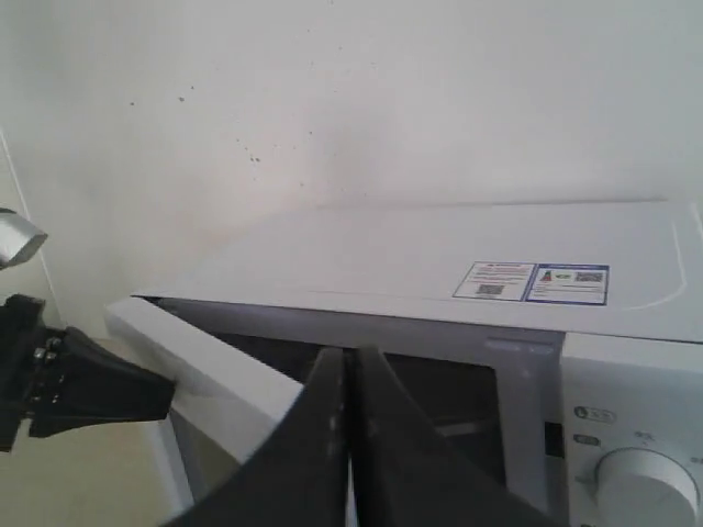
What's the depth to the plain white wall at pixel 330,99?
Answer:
674 millimeters
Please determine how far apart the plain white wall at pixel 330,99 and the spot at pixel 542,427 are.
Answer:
472 millimeters
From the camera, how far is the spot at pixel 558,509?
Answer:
328 millimeters
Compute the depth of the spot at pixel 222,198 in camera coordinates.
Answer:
814 millimeters
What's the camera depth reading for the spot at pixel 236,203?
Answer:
804 millimeters
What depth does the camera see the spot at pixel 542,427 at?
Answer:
327 millimeters
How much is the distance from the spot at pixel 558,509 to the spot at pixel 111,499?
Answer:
508 millimeters
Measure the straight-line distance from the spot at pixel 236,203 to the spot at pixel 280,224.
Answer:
174 millimeters
